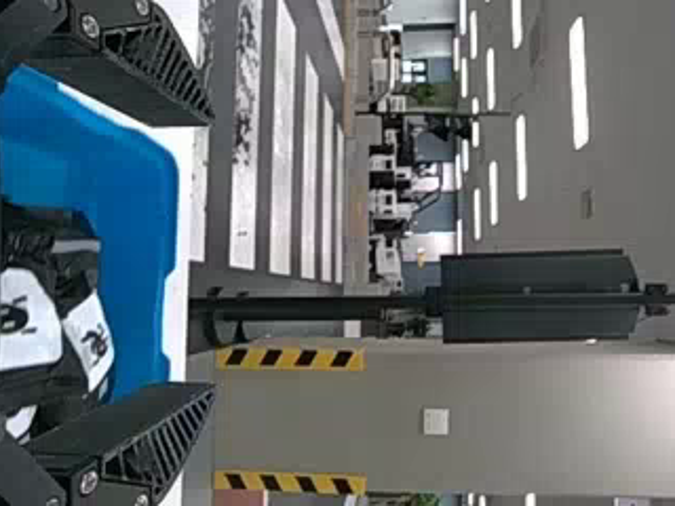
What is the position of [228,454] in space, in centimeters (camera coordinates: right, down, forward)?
(-55.7, 105.0, 244.5)

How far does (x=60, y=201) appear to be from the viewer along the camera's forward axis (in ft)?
1.421

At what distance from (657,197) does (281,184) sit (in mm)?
2737

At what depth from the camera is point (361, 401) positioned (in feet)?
7.733

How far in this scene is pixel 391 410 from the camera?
2.325 meters

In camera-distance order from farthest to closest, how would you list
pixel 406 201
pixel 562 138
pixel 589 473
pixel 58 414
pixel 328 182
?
pixel 406 201
pixel 328 182
pixel 562 138
pixel 589 473
pixel 58 414

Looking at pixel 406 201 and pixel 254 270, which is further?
pixel 406 201

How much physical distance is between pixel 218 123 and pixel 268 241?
3.571ft

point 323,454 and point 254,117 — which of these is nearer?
point 323,454

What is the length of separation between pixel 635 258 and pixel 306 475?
2.733 m

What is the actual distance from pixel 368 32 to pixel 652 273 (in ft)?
19.642

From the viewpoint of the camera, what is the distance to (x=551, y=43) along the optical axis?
5.101 m

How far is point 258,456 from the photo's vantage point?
241.6cm

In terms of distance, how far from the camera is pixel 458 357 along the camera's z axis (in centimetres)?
229.9

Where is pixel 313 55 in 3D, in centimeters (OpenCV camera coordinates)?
(-24.3, -208.1, 485.2)

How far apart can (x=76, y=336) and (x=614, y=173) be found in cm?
407.4

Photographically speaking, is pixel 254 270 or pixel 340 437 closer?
pixel 340 437

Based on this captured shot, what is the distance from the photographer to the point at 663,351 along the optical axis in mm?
2231

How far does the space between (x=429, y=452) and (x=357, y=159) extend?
223.37 inches

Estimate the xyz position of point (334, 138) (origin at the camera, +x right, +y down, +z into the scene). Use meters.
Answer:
(-0.025, -1.527, 6.108)

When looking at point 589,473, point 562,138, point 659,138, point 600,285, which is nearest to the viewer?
point 600,285

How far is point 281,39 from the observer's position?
3711 mm

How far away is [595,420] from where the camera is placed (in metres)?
2.140
